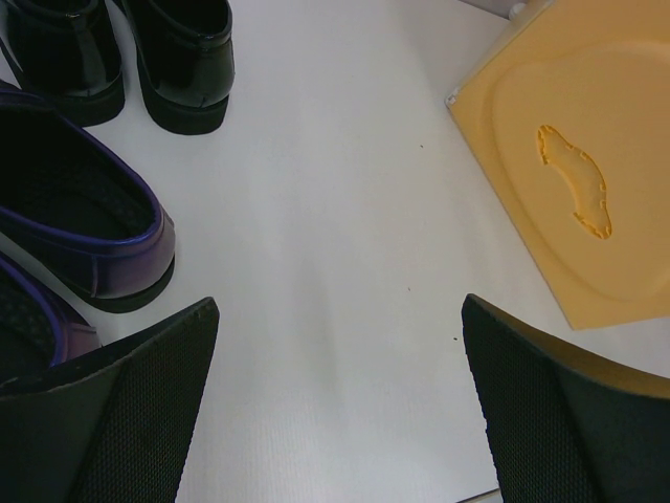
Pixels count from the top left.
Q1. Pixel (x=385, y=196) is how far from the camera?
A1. 46.5 centimetres

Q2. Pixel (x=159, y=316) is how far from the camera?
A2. 32.3 centimetres

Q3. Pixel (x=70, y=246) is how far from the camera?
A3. 22.9 centimetres

